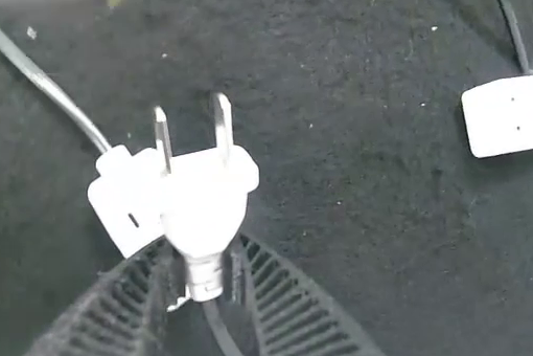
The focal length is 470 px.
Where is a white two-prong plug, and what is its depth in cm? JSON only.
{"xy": [210, 188], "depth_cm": 11.3}
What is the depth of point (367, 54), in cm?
20.1
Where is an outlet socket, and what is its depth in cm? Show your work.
Position in the image: (520, 111)
Endpoints: (516, 77), (529, 149)
Size in pixels = sqrt((529 - 516)^2 + (149 - 77)^2) = 73 px
Actual size ≈ 3.0 cm
Distance from the camera = focal length * actual size / size in pixels = 470 * 3.0 / 73 = 19.3 cm
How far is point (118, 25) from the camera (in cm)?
18.0
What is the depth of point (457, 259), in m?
0.20
